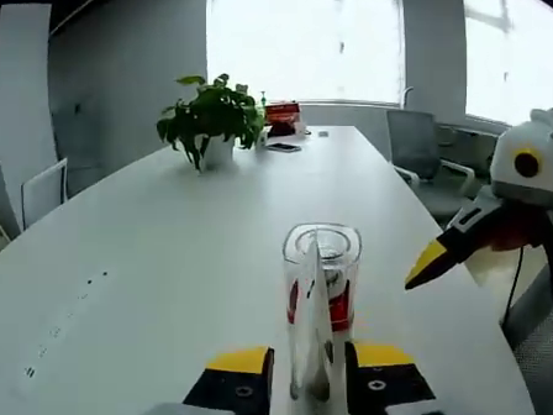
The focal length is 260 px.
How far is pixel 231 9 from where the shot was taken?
6.298 ft

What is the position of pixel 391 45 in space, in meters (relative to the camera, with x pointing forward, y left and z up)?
(1.875, -1.003, 1.510)

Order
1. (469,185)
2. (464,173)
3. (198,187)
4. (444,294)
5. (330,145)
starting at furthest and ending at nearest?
(464,173), (469,185), (330,145), (198,187), (444,294)

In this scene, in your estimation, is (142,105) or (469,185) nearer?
(469,185)

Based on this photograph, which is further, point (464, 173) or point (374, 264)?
point (464, 173)

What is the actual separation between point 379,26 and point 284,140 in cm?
164.4

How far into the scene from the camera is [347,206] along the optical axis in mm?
548

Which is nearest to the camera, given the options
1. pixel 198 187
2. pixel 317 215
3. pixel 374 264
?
pixel 374 264

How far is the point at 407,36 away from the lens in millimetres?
1750

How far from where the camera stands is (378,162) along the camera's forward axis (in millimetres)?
867

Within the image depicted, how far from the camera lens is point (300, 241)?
0.134 metres

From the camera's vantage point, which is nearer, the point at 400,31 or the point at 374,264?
the point at 374,264

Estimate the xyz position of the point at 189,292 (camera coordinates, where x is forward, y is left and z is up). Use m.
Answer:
(0.337, 0.124, -0.115)

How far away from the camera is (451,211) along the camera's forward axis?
1.275 metres

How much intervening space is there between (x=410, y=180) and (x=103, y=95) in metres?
3.111

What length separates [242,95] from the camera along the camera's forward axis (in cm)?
86.7

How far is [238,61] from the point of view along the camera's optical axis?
2.135 metres

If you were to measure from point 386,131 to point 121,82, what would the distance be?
278.4 cm

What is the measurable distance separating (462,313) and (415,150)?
1497 millimetres

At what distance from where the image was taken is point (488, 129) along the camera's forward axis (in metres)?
1.919

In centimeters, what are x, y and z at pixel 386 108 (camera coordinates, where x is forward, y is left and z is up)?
(211.3, -98.7, 92.7)

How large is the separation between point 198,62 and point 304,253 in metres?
2.558

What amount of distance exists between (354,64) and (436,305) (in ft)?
7.570
